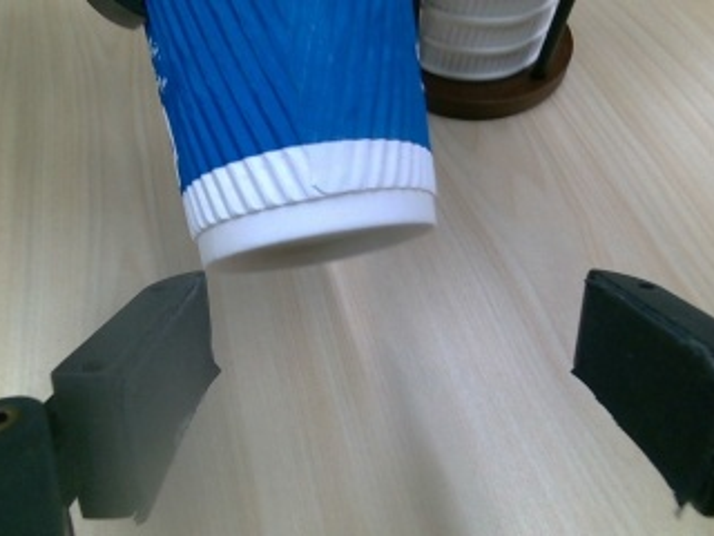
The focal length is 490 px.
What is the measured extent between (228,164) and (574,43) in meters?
0.255

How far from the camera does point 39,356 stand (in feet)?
0.609

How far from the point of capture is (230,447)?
0.558 ft

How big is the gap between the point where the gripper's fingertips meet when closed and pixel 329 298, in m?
0.088

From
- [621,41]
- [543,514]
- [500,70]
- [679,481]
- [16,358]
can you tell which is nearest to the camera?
[679,481]

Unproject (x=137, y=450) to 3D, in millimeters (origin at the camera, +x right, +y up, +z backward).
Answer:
(-31, -26, -68)

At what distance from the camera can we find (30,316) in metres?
0.194

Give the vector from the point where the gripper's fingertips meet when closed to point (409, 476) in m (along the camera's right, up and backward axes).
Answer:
(0.010, -0.065, -0.053)

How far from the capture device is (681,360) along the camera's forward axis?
0.072 m

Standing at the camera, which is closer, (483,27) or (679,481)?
(679,481)

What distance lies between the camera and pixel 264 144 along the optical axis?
9.3 cm

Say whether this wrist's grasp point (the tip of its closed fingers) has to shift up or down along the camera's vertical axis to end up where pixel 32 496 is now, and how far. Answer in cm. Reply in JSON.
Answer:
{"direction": "down", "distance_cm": 1.7}

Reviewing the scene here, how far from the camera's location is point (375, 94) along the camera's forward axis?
9.7 cm

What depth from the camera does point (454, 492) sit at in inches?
6.41

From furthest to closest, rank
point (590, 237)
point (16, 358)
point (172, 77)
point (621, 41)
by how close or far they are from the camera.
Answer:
1. point (621, 41)
2. point (590, 237)
3. point (16, 358)
4. point (172, 77)

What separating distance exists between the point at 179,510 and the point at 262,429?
0.036 m

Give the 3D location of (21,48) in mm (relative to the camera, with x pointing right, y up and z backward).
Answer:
(-197, 129, -280)

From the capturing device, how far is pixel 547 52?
9.02 inches

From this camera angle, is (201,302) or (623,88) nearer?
(201,302)

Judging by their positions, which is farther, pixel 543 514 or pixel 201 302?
pixel 543 514

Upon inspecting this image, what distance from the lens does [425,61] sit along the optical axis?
241 mm

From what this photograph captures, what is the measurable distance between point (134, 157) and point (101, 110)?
0.137ft

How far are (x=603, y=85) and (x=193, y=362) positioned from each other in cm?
25.9

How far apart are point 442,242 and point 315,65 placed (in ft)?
0.423

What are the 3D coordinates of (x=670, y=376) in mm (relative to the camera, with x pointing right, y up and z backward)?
(48, -17, -74)

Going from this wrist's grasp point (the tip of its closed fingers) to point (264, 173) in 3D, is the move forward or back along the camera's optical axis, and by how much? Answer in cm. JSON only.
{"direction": "back", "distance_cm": 2.0}

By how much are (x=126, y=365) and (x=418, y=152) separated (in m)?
0.070
